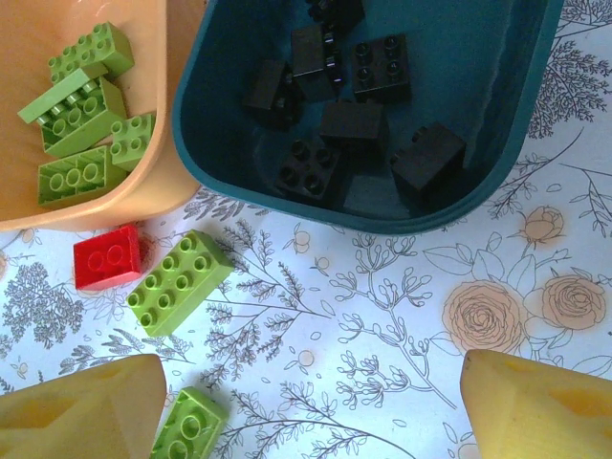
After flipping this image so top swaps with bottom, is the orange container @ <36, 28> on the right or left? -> left
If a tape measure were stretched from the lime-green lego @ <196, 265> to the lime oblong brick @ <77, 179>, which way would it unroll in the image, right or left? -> left
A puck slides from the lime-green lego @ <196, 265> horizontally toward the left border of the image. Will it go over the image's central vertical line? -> no
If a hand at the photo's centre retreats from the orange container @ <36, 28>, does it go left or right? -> right
